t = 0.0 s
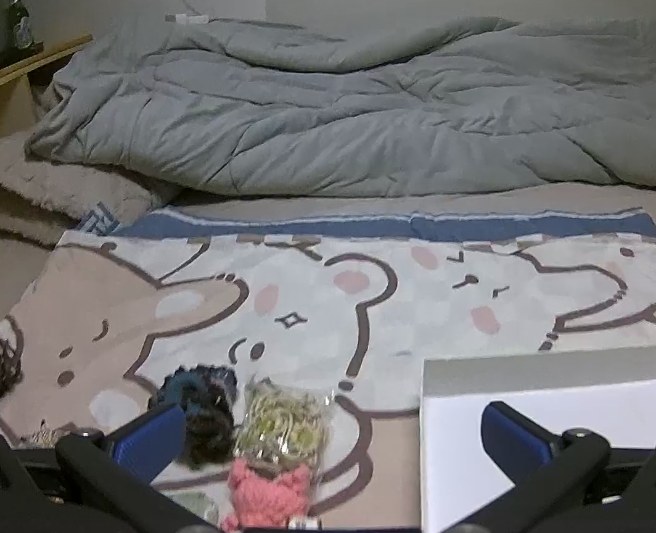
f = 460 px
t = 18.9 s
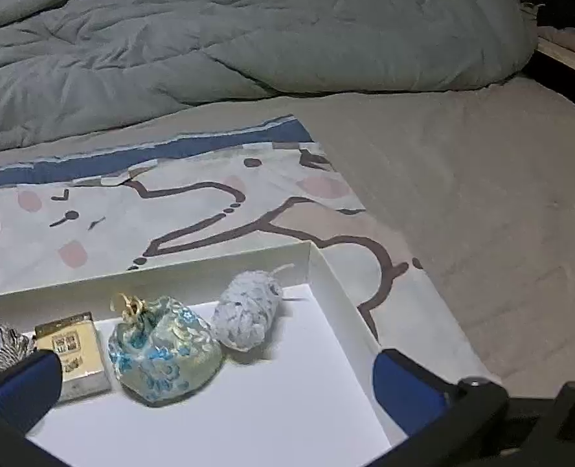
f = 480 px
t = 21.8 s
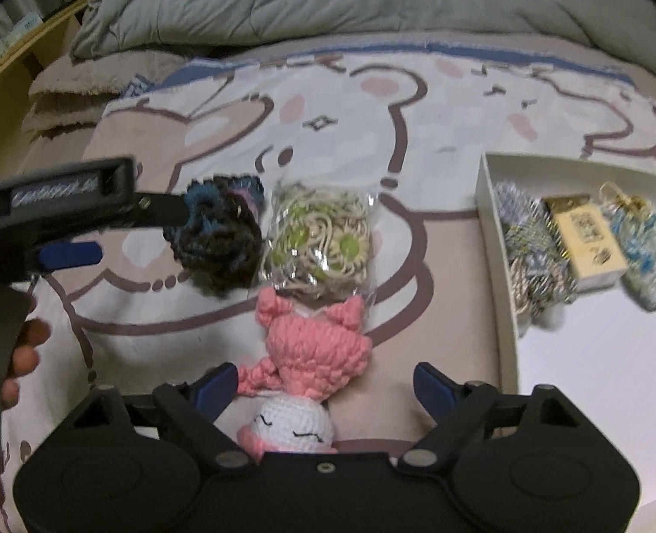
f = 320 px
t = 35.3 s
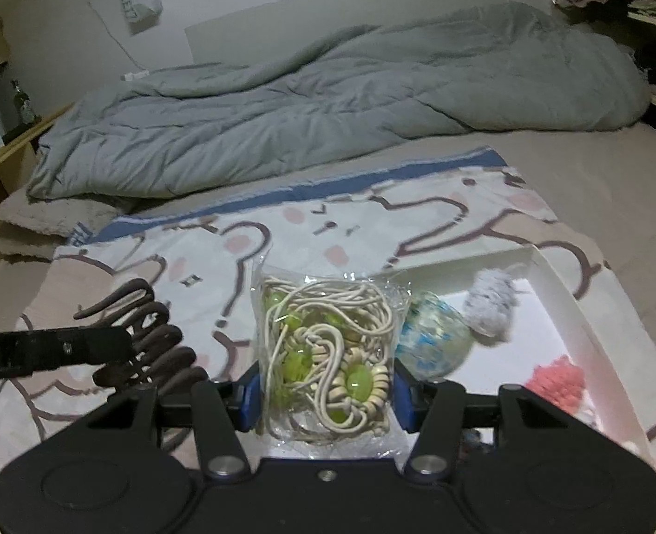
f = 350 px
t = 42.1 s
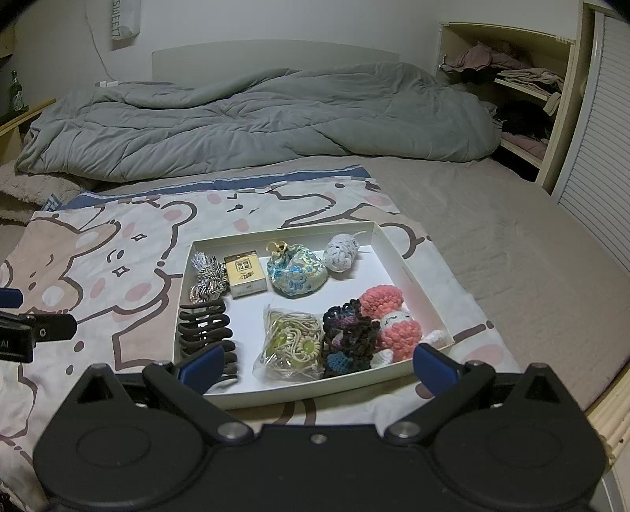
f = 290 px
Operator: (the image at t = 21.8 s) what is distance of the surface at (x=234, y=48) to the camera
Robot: 21.3 in
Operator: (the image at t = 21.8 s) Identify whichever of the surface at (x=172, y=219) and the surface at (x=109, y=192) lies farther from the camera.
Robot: The surface at (x=172, y=219)
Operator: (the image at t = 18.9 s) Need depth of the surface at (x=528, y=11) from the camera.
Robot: 41.3 in
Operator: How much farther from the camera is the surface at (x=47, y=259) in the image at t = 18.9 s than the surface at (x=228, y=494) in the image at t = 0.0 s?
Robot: 5.2 in
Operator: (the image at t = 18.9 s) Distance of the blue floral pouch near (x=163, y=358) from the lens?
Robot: 13.7 in
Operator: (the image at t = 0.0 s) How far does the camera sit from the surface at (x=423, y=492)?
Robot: 11.3 in
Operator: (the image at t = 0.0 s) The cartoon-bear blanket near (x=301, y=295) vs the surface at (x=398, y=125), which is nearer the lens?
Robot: The cartoon-bear blanket near (x=301, y=295)
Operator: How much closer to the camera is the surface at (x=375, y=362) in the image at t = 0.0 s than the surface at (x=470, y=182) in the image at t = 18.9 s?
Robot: 7.8 in
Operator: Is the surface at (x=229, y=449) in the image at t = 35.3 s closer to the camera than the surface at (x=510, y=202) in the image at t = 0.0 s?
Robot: Yes
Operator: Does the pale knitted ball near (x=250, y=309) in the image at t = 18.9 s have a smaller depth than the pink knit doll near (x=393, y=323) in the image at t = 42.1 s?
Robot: No
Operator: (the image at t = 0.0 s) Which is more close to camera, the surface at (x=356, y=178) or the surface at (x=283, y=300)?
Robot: The surface at (x=283, y=300)
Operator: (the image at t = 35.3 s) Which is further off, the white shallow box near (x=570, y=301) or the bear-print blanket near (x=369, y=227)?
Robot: The bear-print blanket
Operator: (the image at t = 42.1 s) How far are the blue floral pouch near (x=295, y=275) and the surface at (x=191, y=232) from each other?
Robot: 10.3 in
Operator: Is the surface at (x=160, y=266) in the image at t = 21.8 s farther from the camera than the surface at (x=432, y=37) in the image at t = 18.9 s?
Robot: No
